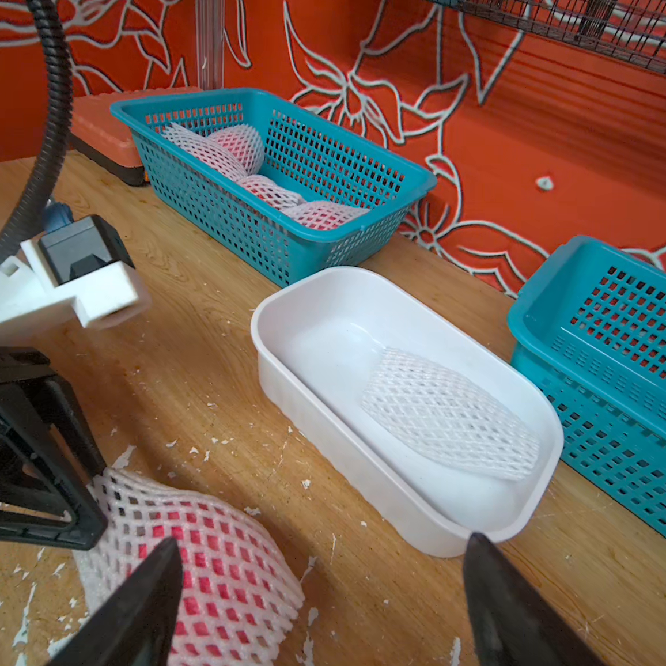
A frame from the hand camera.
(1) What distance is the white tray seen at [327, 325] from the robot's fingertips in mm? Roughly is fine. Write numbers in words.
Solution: three hundred twenty-seven millimetres
